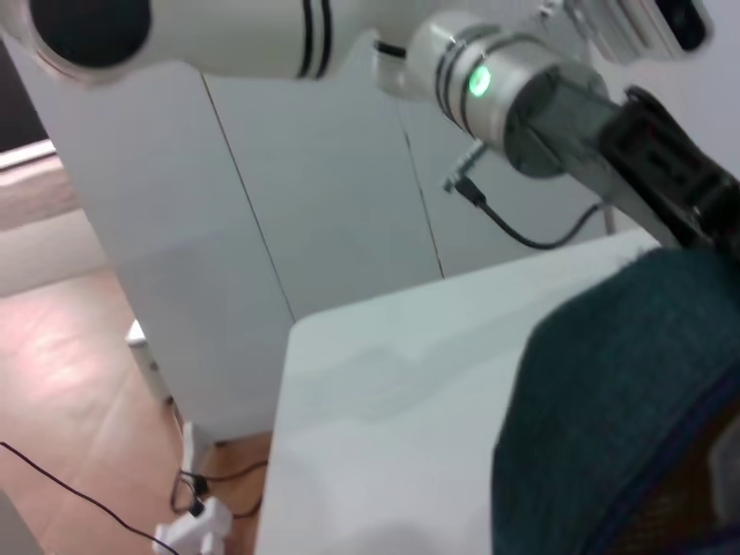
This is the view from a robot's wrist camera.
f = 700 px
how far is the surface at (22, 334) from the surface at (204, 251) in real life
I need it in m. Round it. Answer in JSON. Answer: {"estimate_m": 1.5}
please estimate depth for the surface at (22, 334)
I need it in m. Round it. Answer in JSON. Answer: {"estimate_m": 2.7}
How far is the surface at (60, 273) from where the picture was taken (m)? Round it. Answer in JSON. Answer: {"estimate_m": 3.2}
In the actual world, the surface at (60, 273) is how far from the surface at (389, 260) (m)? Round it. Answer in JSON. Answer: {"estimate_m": 2.2}
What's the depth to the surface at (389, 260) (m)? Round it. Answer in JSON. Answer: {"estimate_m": 1.6}
